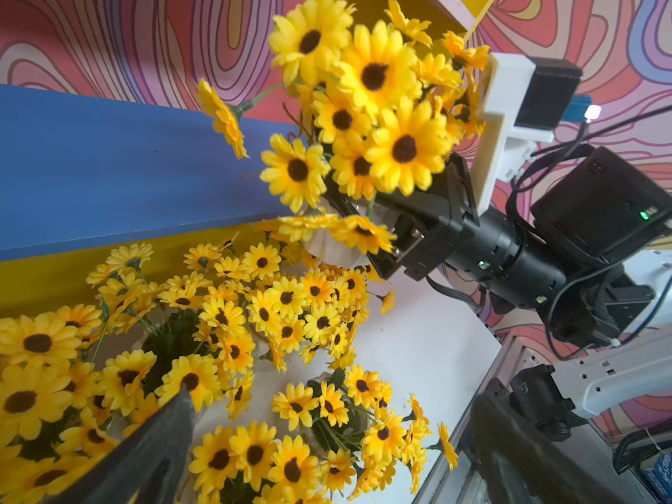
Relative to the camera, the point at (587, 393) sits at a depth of 15.2 in.
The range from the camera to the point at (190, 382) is 7.7 in.
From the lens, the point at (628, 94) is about 21.0 in away.
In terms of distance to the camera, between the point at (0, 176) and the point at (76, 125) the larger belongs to the point at (76, 125).
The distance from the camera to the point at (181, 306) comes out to 9.1 in.
